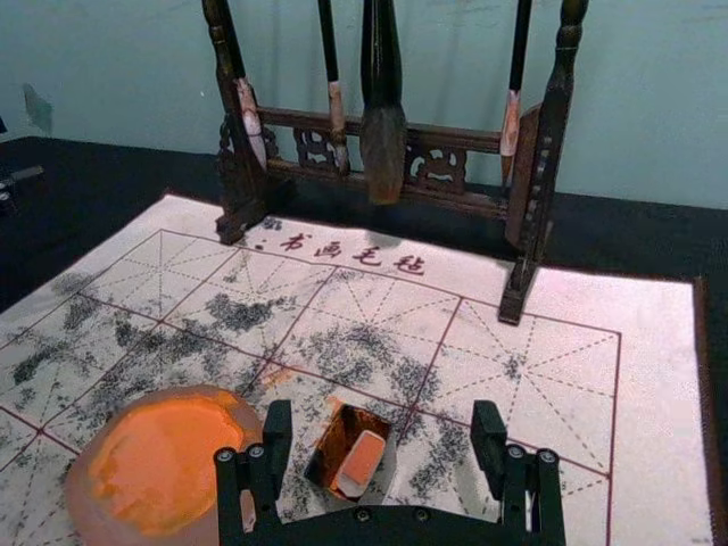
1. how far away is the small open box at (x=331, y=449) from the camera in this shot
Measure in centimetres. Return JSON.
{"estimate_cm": 20}
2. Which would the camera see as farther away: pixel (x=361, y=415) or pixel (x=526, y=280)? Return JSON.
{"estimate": "pixel (x=526, y=280)"}
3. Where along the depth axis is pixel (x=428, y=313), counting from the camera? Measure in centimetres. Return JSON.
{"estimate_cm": 31}
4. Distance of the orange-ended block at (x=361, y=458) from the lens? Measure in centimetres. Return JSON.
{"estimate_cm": 16}
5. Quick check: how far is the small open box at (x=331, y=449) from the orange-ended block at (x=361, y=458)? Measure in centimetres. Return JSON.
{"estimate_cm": 4}
